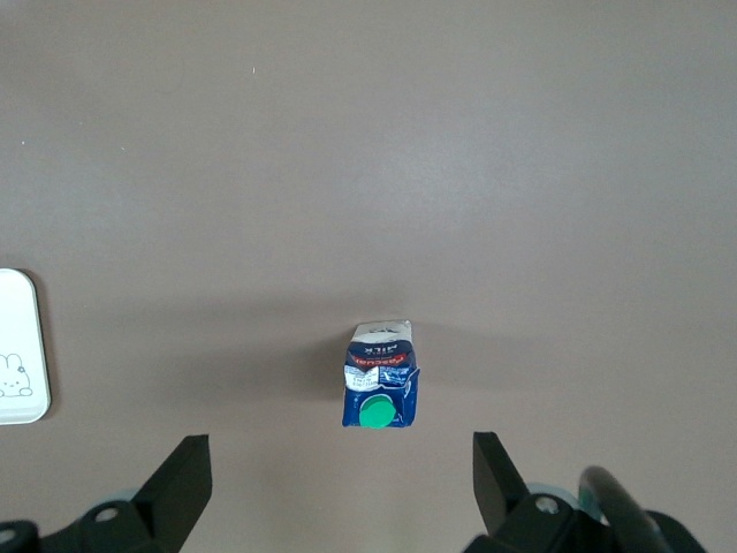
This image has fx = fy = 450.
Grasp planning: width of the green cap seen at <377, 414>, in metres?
Roughly 0.034 metres
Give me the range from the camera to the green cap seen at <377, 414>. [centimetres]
Roughly 41.7 centimetres
